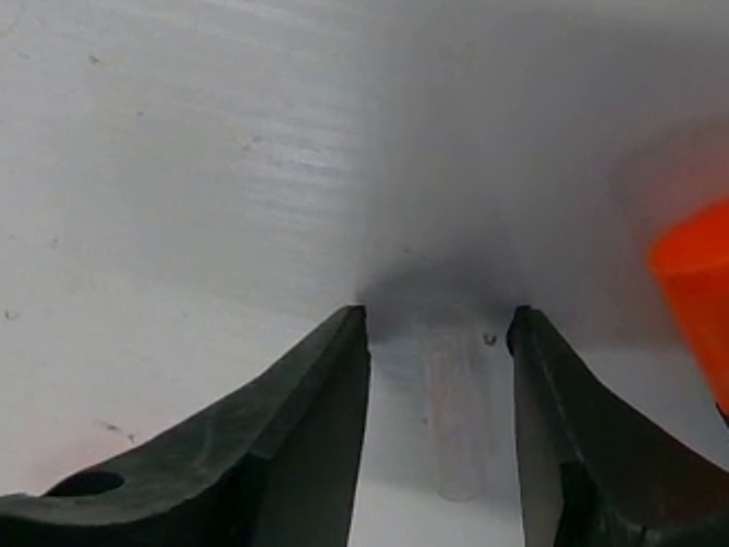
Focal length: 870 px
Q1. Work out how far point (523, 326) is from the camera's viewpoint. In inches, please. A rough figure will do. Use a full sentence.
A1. The range from the camera to point (523, 326) is 5 in.

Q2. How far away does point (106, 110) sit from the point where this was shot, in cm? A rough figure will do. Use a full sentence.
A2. Looking through the camera, point (106, 110) is about 14 cm away.

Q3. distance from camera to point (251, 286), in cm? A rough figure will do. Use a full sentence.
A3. The distance between the lens and point (251, 286) is 15 cm.

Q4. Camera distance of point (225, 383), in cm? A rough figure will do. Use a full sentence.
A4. The depth of point (225, 383) is 17 cm.

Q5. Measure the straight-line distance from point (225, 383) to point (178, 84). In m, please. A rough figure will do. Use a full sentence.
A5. distance from point (225, 383) to point (178, 84) is roughly 0.06 m

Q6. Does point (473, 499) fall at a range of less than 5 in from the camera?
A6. no

